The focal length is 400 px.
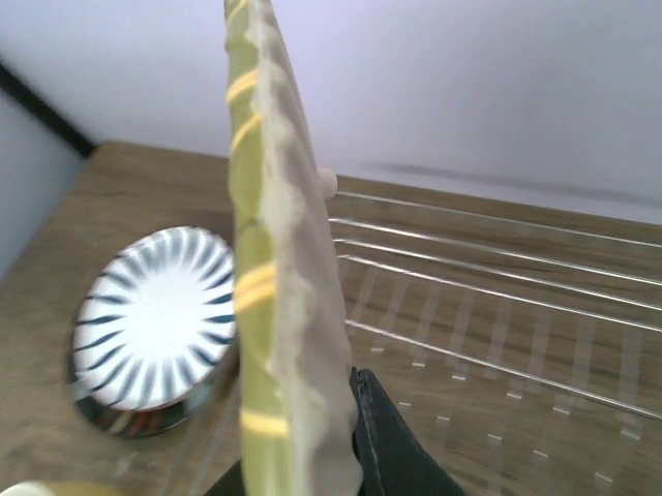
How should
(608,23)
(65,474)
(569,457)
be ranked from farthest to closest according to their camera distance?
1. (65,474)
2. (569,457)
3. (608,23)

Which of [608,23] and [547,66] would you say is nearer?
[608,23]

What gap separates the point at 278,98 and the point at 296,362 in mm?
52

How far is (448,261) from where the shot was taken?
0.397 meters

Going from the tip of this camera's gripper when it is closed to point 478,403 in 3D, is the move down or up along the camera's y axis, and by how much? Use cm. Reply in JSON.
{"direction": "down", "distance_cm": 9.4}

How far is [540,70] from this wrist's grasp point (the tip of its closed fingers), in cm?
27.7

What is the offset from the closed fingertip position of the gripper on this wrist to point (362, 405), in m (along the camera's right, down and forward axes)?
(0.004, -0.006, -0.023)

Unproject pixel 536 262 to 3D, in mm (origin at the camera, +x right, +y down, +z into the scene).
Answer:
(193, 14, 374)

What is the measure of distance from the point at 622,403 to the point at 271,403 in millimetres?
350

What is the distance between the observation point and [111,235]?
54.9 cm

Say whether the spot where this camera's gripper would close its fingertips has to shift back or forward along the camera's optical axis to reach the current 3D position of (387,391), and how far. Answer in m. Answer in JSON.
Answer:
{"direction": "forward", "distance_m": 0.261}

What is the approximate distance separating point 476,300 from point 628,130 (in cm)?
17.7

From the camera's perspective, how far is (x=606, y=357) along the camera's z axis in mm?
322

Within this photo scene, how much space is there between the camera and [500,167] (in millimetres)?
375

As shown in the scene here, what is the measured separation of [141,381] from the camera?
0.405 meters

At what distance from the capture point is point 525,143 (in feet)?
1.104

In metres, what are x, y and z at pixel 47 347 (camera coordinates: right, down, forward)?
(-0.344, 0.122, 0.487)

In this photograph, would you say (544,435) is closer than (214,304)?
Yes

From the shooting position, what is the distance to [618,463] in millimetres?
289

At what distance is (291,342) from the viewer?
0.206ft

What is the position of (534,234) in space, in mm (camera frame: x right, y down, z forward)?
(198, -13, 387)

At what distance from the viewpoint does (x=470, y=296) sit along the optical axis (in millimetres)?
376

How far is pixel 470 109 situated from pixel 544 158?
81mm

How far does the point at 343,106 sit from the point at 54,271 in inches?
17.94

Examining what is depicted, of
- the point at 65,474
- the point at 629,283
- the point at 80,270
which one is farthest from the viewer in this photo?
the point at 80,270

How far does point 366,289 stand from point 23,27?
496 mm

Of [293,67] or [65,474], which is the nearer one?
[293,67]
